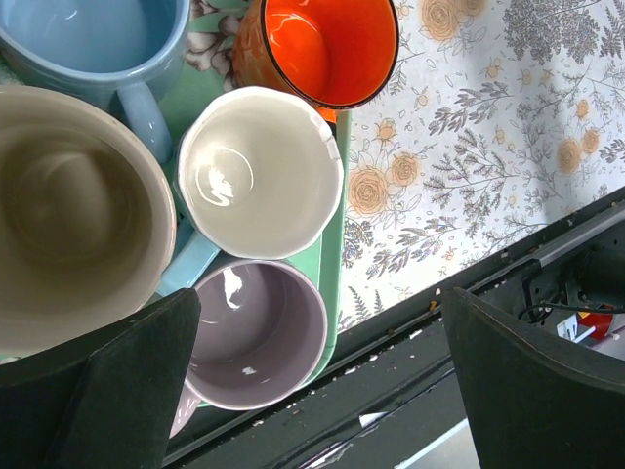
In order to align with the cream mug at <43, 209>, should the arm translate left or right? left
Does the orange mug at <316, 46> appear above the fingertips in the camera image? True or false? True.
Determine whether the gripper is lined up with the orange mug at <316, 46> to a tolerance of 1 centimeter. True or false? False.
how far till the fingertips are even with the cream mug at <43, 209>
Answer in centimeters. 10
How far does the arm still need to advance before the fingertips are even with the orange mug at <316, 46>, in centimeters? 23
